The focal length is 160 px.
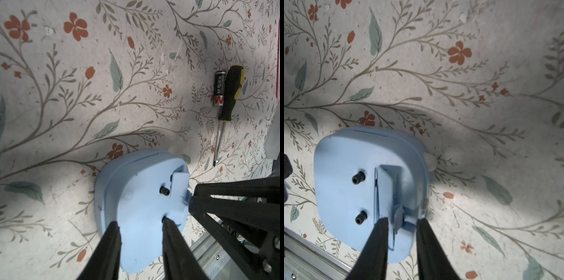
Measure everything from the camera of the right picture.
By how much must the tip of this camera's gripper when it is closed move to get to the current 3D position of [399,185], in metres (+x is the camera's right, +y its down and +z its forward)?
(-0.004, -0.022, 0.006)

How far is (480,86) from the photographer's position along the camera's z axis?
0.113 metres

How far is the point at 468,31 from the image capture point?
10.7 cm

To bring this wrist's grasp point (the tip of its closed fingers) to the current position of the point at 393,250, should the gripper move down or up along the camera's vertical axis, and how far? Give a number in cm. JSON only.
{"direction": "down", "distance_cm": 2.4}

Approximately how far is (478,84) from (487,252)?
0.414 feet

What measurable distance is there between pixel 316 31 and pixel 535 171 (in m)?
0.211

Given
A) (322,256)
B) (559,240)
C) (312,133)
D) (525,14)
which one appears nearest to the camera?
(525,14)

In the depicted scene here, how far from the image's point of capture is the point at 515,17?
0.101 meters

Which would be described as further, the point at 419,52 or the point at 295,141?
the point at 295,141

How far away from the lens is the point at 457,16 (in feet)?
0.351

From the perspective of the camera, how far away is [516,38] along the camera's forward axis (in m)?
0.103

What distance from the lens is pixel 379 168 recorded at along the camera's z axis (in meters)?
0.100

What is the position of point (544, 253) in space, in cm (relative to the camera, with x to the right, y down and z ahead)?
(8.6, 7.6, 12.8)

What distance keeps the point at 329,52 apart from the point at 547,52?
16.6 cm

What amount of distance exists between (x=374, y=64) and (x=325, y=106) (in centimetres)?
6.9

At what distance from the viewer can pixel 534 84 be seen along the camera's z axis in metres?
0.106

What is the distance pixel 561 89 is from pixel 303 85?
21.7cm

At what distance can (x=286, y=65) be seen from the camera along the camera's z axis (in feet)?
0.498

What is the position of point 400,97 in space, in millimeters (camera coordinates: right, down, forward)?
(-21, -33, 129)

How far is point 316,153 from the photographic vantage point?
11.2 centimetres

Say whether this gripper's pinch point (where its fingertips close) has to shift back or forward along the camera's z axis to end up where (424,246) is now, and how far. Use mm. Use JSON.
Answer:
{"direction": "back", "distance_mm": 22}

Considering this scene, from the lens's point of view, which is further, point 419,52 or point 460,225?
point 460,225

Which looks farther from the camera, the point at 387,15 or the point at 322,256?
the point at 322,256

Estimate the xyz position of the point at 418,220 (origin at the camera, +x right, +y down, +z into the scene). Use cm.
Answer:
(-0.4, 4.3, 9.1)

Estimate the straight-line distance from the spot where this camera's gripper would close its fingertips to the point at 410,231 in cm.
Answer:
1.3

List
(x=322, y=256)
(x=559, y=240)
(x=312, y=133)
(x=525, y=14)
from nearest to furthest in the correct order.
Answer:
(x=525, y=14) < (x=559, y=240) < (x=312, y=133) < (x=322, y=256)

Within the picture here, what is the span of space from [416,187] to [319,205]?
0.294 feet
